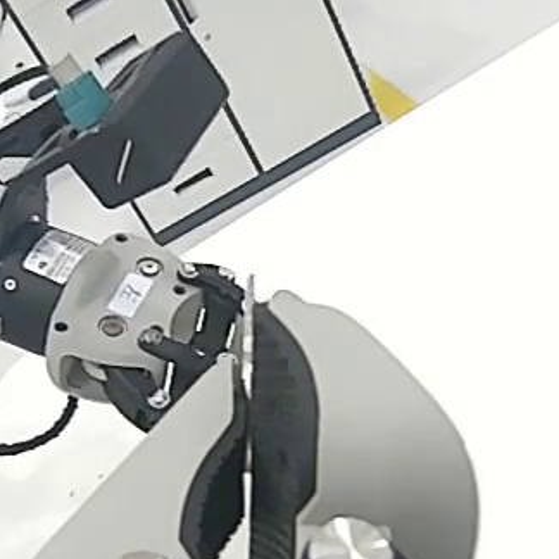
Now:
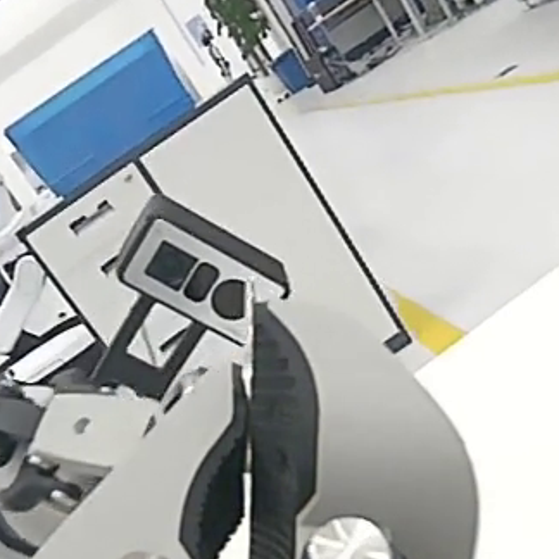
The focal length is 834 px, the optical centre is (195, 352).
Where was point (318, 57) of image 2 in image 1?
out of view
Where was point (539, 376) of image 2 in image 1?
[523, 131]
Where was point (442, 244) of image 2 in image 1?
[424, 23]
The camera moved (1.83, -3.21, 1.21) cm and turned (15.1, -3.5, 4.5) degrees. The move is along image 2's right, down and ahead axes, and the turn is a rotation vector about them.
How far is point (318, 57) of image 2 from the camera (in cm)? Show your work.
In image 1: out of view, so can't triangulate
Depth by eye ≈ 642.5 cm
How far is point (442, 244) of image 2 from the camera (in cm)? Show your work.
In image 1: (424, 23)
Lens distortion: small
Corrected for the turn = (424, 23) rotated by (-15.1, 3.5, -4.5) degrees = (445, 237)
Parallax in y = 237 - 244 = -7 px, too small to triangulate
Depth by eye ≈ 312.8 cm
